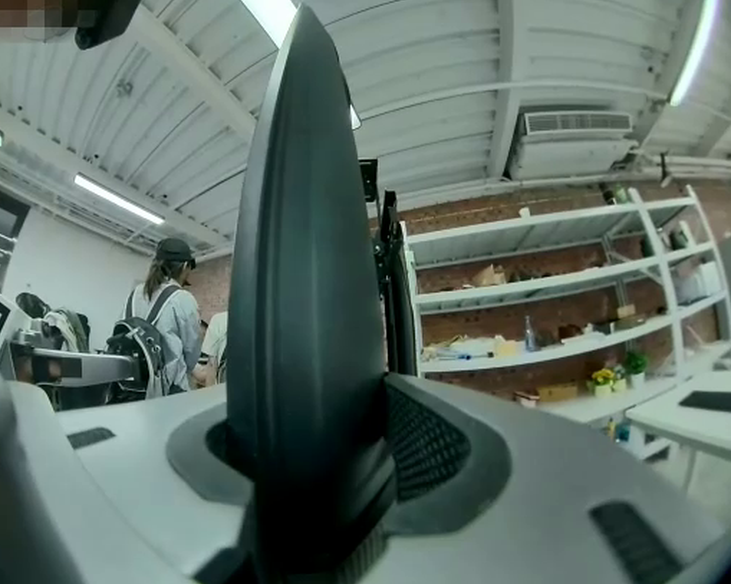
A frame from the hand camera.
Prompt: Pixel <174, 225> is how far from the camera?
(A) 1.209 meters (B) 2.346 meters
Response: B

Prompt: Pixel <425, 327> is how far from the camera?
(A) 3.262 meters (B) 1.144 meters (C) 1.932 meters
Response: C

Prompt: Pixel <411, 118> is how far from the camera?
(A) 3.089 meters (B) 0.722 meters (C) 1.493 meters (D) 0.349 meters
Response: C

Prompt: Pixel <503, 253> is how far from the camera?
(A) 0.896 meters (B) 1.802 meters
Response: B

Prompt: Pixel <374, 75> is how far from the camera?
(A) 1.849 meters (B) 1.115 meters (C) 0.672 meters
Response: B

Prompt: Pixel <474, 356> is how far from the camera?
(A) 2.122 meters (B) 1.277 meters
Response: B

